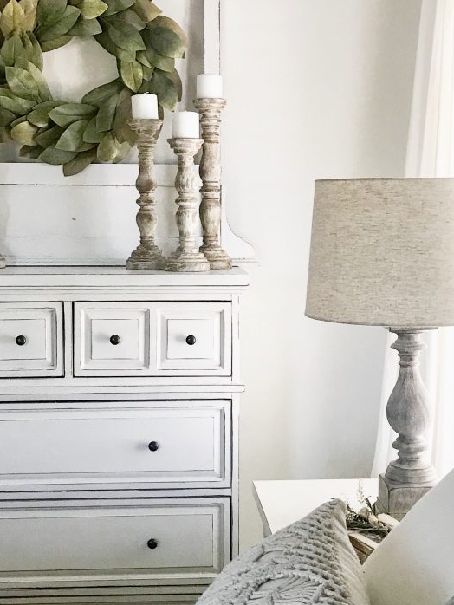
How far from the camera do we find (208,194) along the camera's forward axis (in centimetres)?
260

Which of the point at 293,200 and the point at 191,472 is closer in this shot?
the point at 191,472

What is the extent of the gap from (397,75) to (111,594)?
5.65 feet

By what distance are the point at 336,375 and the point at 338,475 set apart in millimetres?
321

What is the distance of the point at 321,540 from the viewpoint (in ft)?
3.27

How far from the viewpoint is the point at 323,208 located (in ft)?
5.54

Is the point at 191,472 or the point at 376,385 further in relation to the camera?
the point at 376,385

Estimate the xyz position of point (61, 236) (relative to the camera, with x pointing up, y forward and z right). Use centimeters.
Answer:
(20, 273, -50)

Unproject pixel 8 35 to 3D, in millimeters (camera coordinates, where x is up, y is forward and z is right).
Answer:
(782, 2645, -640)

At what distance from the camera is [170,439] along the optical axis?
7.75 ft

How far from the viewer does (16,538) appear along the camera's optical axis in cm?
236

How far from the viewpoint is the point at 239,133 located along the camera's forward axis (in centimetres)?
279

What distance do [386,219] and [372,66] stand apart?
1.36m

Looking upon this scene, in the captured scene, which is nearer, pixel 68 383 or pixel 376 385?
pixel 68 383

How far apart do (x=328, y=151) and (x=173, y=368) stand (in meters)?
0.91

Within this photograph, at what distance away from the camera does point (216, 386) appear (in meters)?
2.36

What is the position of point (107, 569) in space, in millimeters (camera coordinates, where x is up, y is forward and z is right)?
(-690, 2380, -311)

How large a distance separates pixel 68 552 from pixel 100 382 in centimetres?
45

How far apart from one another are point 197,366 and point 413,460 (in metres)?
0.74

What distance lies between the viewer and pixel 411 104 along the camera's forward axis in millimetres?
2792

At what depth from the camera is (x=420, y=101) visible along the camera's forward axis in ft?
8.45
